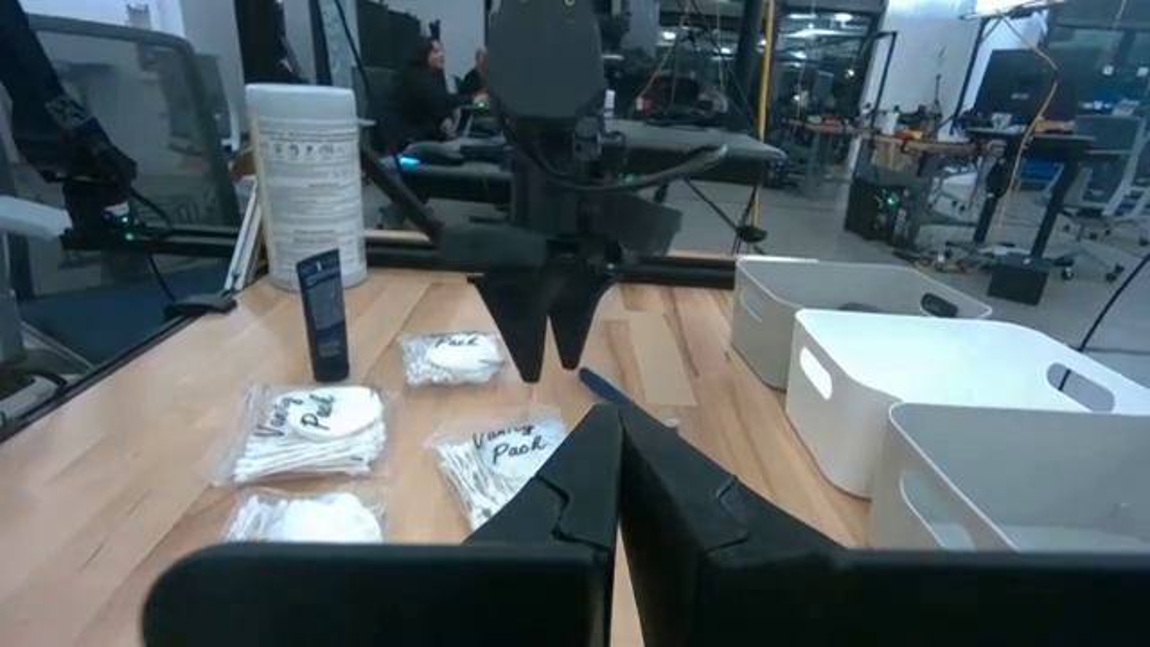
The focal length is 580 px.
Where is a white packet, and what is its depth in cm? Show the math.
Position in the image: (493, 455)
Edges: (449, 483), (562, 424)
Apparent size = √((562 - 449)² + (483 - 424)²) = 127 px
Real size ≈ 8.4 cm
Distance = focal length × real size / apparent size = 580 × 8.4 / 127 = 38.4 cm
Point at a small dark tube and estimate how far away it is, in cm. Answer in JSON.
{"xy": [317, 270], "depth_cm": 43.3}
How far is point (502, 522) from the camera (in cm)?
6.3
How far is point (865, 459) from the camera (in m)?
0.351
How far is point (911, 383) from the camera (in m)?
0.429
